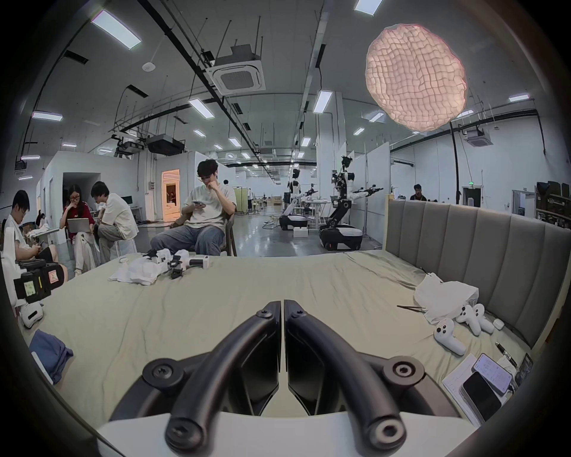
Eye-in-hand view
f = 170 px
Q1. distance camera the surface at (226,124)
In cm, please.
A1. About 607.2 centimetres.

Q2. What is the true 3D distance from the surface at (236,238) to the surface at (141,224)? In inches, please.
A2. About 202.0 inches.

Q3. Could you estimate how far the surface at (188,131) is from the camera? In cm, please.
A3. About 585.4 centimetres.

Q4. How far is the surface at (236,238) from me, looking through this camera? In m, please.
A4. About 3.591 metres.

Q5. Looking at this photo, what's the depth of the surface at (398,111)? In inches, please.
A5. About 35.0 inches.

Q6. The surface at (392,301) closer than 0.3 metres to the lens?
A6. Nope.

